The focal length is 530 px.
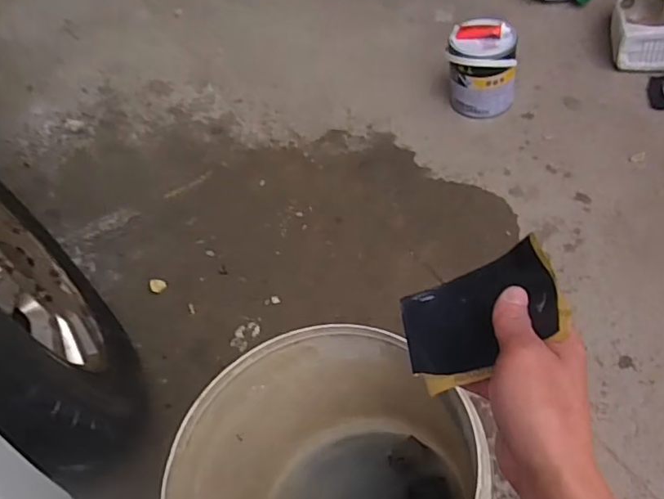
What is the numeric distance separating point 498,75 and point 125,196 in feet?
2.966

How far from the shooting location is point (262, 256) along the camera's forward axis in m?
1.172

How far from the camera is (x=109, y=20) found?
1836 mm

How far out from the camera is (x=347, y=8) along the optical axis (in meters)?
1.805

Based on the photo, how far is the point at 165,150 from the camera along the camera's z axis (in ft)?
4.644

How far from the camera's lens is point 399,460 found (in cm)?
72.8

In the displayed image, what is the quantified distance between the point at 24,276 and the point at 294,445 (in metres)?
0.443

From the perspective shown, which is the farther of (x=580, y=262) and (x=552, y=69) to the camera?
(x=552, y=69)

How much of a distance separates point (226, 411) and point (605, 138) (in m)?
1.053

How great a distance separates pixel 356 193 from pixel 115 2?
116.2 centimetres

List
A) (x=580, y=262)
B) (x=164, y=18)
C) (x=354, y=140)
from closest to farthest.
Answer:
(x=580, y=262), (x=354, y=140), (x=164, y=18)

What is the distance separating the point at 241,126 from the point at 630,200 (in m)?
0.942

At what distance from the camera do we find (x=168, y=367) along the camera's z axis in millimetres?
1038

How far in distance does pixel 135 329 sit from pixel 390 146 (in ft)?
2.263

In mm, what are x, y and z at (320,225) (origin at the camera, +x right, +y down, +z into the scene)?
(-15, -45, 1195)

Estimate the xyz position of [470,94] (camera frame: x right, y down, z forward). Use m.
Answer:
(0.338, -0.361, 1.289)

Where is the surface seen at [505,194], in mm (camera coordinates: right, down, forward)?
(383, -118, 1140)

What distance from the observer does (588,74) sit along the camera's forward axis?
137.2 centimetres

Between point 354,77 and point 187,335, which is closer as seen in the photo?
point 187,335

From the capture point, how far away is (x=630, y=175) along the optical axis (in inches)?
43.15

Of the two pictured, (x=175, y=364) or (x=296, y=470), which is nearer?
(x=296, y=470)

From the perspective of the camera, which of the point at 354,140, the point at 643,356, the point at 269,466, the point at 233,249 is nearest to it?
the point at 269,466

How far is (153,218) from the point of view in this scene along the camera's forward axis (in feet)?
4.319
